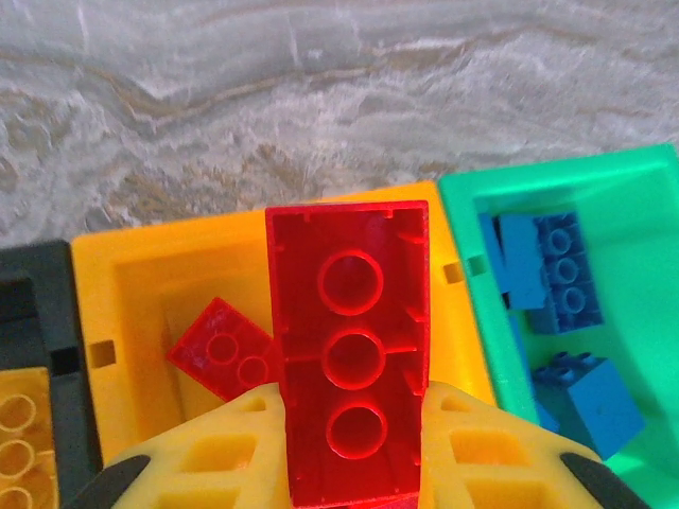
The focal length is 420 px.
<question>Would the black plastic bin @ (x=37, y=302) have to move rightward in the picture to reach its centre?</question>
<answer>Yes.</answer>
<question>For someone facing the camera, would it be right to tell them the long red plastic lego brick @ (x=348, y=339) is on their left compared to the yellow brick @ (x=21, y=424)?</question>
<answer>Yes.</answer>
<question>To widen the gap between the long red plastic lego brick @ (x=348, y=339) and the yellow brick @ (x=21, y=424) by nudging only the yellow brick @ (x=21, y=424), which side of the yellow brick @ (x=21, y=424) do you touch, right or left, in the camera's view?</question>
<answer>Right.</answer>
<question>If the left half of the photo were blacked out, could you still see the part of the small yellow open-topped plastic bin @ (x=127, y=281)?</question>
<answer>No.</answer>
